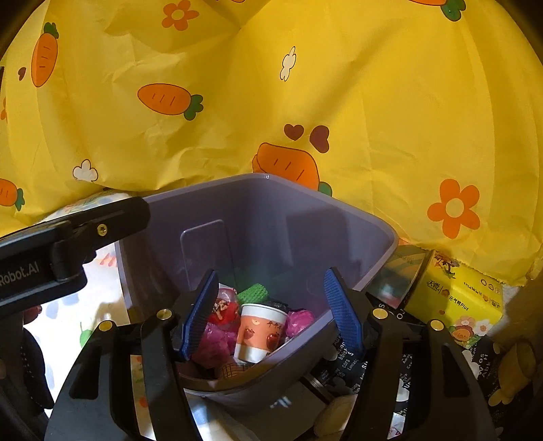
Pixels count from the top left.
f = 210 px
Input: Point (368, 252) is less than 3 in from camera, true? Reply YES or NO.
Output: NO
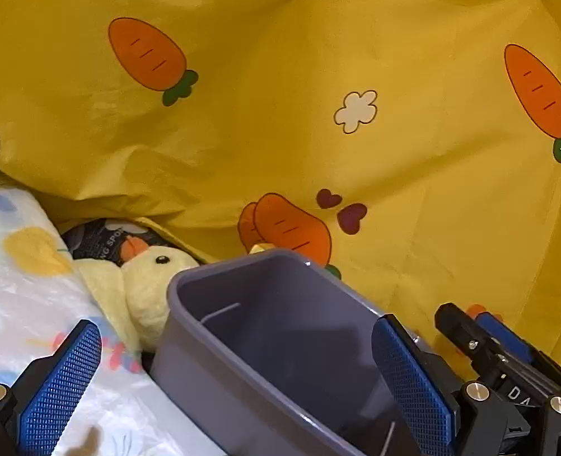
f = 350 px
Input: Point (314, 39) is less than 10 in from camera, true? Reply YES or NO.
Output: NO
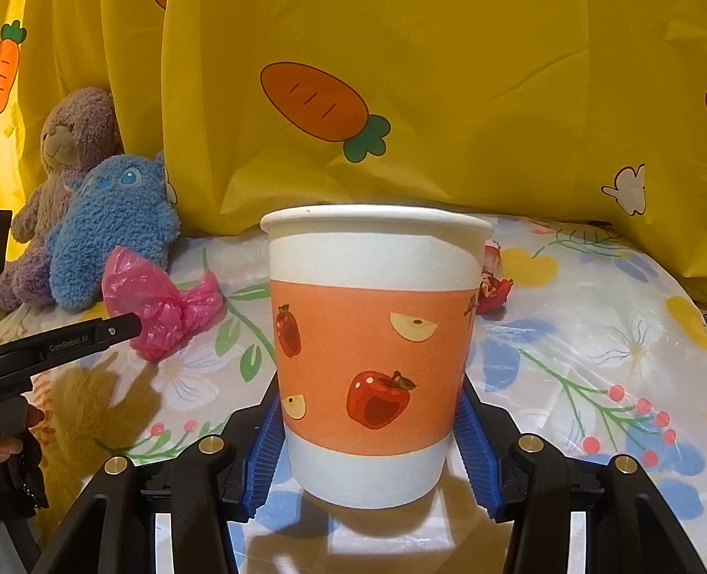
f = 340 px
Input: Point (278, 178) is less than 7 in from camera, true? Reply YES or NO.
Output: NO
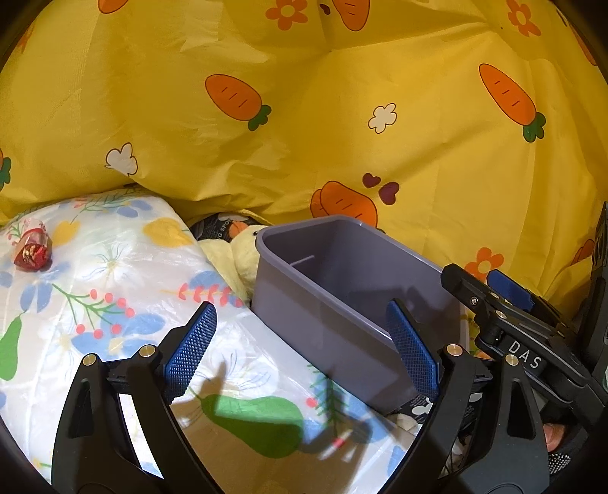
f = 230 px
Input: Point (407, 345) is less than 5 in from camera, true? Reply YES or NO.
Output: YES
